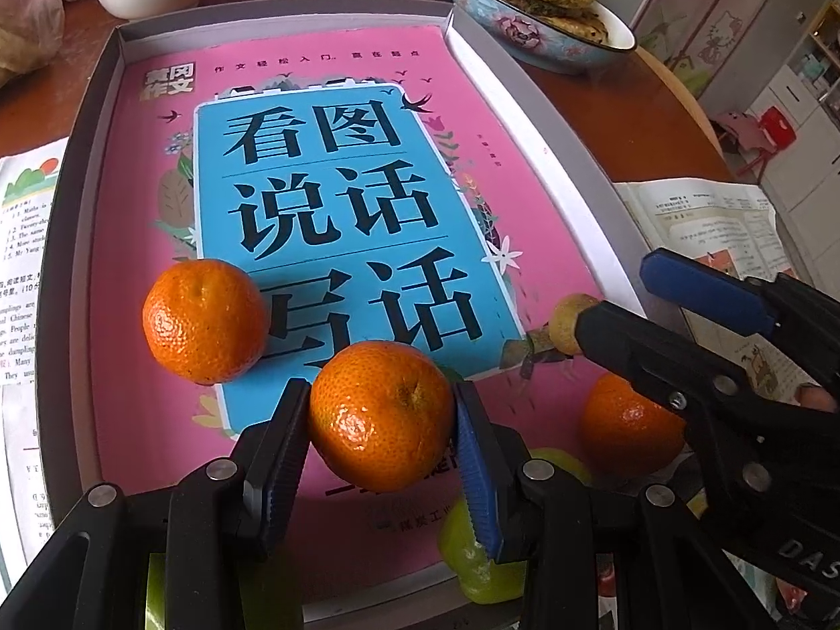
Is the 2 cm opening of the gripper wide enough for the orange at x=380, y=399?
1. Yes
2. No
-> 2
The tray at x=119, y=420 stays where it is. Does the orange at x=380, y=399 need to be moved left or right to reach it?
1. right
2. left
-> 2
